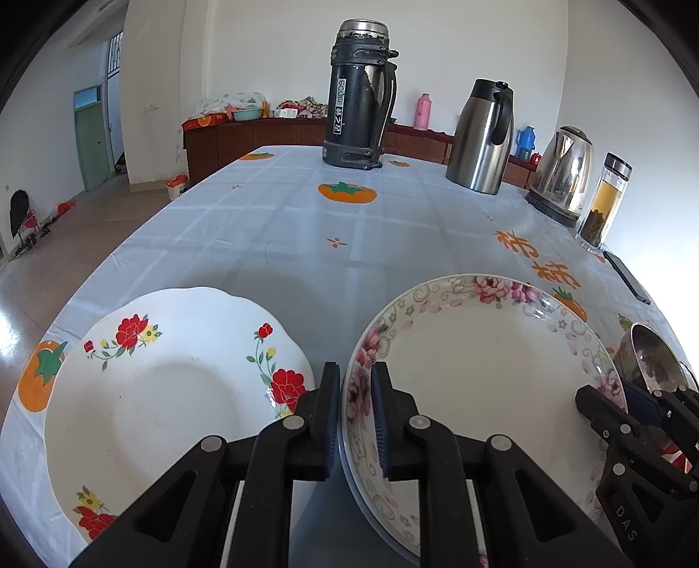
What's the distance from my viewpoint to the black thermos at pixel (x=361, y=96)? 39.6 centimetres.
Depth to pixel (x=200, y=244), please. 24.8 centimetres.
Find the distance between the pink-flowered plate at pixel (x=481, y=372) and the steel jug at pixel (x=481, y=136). 50.1 centimetres.
